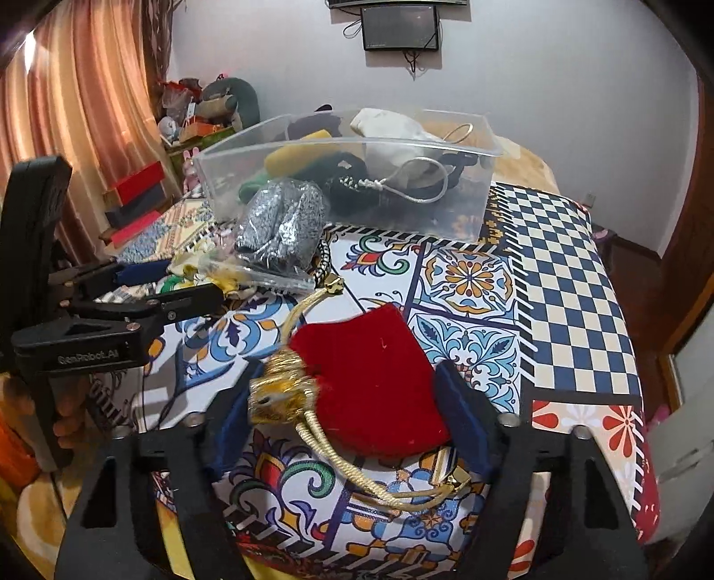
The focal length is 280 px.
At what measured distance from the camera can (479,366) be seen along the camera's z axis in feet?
0.41

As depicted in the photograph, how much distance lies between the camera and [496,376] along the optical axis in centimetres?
11.8

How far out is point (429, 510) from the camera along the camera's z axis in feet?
0.26

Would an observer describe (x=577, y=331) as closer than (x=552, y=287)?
Yes

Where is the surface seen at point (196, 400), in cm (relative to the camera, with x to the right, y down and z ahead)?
(-8.1, 5.6, 12.3)

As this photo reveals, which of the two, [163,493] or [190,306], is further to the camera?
[190,306]

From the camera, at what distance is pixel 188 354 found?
0.478 ft

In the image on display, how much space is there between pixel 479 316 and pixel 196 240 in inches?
10.16

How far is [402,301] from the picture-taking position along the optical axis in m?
0.16

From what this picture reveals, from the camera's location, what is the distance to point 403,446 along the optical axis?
0.09m

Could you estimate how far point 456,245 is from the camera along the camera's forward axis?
19.1 cm

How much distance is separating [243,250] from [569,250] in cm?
25.0

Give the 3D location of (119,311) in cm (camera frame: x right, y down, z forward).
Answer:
(-11.5, 0.8, 10.3)

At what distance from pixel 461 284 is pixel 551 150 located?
1644 mm

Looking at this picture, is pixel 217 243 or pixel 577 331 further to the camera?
pixel 217 243

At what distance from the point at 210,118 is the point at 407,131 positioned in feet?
6.08

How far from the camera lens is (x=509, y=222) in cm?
20.5

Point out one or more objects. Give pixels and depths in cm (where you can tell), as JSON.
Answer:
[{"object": "gold cord", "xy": [357, 482]}, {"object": "red pouch", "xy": [379, 379], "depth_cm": 11.0}]
